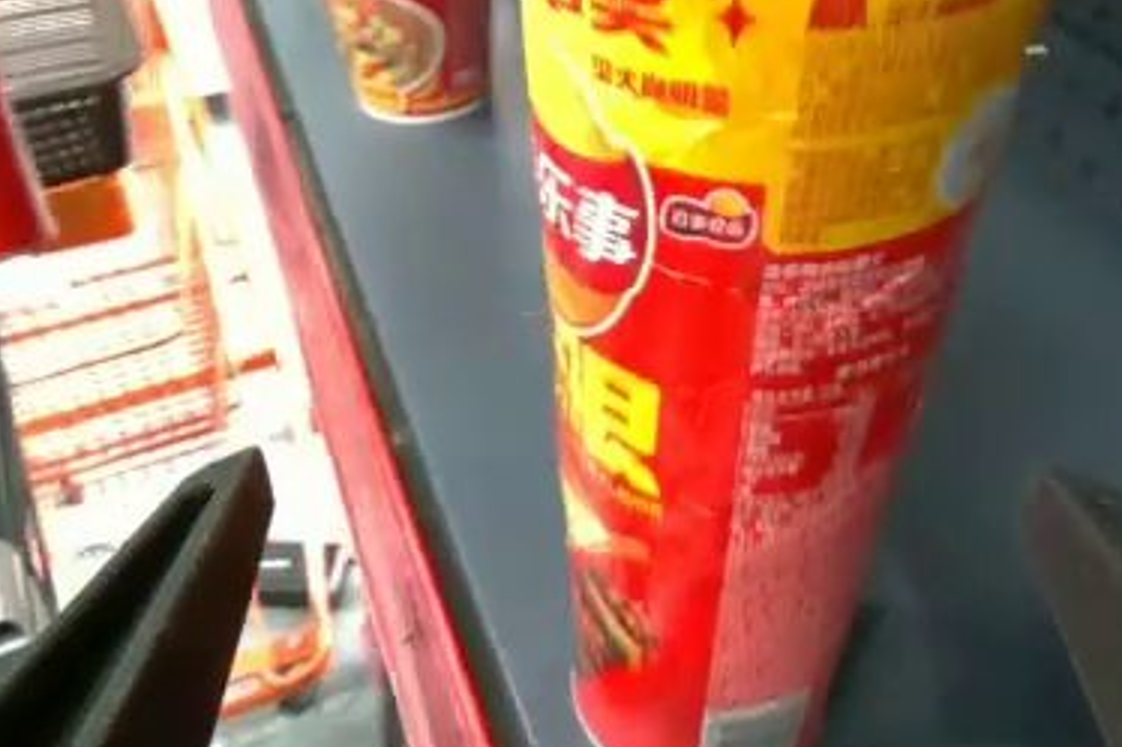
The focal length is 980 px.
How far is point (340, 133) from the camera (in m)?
0.454
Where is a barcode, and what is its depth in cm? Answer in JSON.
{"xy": [751, 736], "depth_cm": 22.9}
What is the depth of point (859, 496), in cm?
17.2
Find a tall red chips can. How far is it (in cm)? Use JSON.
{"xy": [397, 52], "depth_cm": 42.8}
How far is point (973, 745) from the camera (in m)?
0.267
